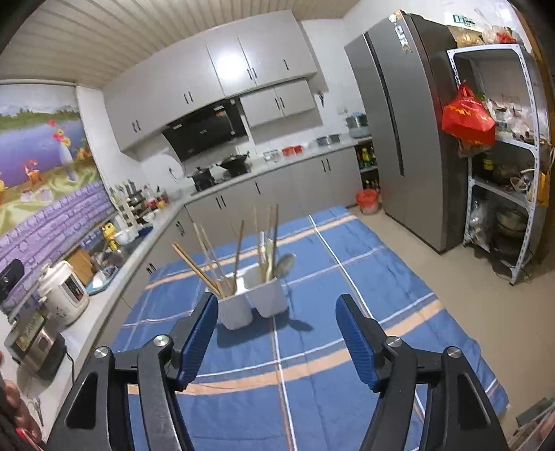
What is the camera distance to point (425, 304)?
326 mm

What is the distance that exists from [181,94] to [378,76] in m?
1.933

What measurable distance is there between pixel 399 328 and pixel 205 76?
2585 mm

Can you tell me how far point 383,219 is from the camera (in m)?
2.078

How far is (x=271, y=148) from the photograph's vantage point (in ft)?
8.731

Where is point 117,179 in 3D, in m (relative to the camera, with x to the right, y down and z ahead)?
(-1.722, -0.527, 1.901)

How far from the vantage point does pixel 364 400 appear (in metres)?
0.224

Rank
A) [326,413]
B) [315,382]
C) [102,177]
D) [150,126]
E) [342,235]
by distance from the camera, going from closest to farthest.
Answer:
[326,413] → [315,382] → [342,235] → [102,177] → [150,126]

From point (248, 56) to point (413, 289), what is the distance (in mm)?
2536

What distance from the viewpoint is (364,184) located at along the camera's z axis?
247.6 centimetres

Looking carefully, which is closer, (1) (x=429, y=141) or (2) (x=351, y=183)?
(1) (x=429, y=141)

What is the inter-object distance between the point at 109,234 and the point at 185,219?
0.836 m

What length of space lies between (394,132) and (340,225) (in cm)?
128.0

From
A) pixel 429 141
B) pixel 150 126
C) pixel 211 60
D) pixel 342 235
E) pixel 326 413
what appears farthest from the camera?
pixel 150 126

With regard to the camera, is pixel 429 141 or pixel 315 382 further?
pixel 429 141

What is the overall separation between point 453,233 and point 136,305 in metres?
1.971

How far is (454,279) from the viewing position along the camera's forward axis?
1.120 m

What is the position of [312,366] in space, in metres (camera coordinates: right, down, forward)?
(0.058, 0.231, 0.308)

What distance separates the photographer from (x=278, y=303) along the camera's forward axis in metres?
0.430

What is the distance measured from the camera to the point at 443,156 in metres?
1.054

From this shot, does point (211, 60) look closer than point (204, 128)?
Yes

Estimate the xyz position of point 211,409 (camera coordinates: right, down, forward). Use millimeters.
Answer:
(-113, 310, 268)

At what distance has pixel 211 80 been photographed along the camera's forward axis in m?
1.933
